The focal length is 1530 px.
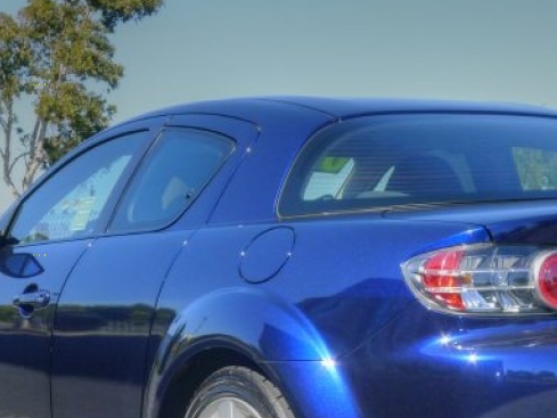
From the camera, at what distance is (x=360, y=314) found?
3.74 m

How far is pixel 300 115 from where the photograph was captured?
462 centimetres

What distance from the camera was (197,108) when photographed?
505 cm

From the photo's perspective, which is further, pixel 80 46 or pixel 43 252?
pixel 80 46

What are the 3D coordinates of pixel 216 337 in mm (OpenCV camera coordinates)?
(-167, 349, 4147)

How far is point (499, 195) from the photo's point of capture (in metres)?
4.26

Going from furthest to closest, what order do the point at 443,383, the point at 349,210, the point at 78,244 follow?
1. the point at 78,244
2. the point at 349,210
3. the point at 443,383

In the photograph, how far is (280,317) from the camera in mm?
3952

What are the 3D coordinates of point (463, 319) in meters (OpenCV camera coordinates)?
(0.43, 0.26, 3.57)

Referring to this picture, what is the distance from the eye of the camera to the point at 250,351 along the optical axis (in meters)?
4.01

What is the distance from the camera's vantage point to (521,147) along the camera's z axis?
466cm

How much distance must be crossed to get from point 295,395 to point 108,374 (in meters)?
1.05

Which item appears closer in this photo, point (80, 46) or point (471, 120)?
point (471, 120)

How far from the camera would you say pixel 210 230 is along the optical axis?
178 inches

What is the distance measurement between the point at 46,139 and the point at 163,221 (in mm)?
38830

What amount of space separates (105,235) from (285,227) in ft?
3.55

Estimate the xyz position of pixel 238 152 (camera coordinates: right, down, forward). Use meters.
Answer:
(-0.12, -0.17, 4.67)

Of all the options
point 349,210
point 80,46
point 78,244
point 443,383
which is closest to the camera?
point 443,383

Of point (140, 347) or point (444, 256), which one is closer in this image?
point (444, 256)

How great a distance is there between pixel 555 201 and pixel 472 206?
10.2 inches

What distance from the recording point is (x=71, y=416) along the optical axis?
4.95 meters

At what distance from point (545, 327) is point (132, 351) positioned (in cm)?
151

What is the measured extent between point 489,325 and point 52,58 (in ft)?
132
